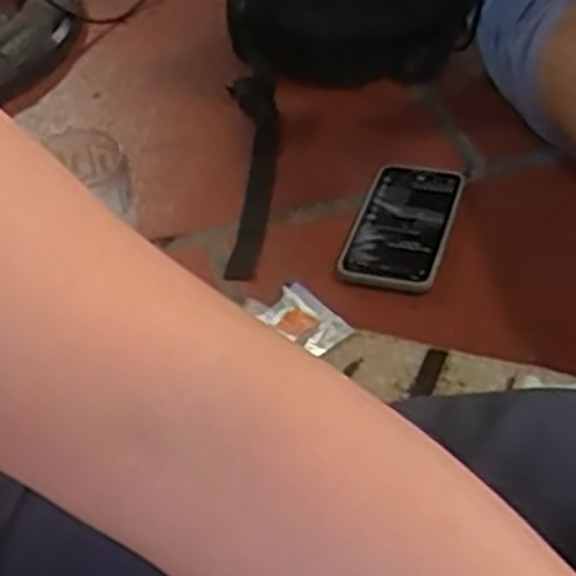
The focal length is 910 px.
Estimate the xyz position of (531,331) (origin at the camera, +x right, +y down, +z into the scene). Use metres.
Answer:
(0.187, 0.033, 0.686)

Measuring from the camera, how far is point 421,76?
94.3cm

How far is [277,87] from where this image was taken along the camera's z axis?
0.92 m

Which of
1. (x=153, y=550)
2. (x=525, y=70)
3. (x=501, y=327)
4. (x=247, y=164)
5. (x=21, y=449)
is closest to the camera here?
(x=21, y=449)

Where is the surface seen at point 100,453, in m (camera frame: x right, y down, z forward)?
(-0.046, 0.041, 0.224)

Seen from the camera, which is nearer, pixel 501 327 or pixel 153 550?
pixel 153 550

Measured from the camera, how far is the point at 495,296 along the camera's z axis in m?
0.71

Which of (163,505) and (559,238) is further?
(559,238)

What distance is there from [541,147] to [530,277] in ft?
0.55

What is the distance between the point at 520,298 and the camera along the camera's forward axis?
709mm

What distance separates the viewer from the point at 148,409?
0.23m

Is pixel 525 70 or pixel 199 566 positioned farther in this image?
pixel 525 70

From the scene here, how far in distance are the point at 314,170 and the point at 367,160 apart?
0.06 metres

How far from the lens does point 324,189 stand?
2.754 ft

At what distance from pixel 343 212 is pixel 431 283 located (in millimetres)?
126

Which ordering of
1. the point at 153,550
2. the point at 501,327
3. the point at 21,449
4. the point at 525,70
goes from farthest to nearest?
the point at 525,70
the point at 501,327
the point at 153,550
the point at 21,449

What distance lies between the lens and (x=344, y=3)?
972 millimetres

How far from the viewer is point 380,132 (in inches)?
33.89

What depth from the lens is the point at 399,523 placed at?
231 millimetres

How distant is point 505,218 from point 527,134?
13.1cm

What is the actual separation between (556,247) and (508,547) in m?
0.53

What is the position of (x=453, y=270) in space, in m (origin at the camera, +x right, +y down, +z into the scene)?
(0.135, -0.014, 0.732)

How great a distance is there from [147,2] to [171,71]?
0.462 feet
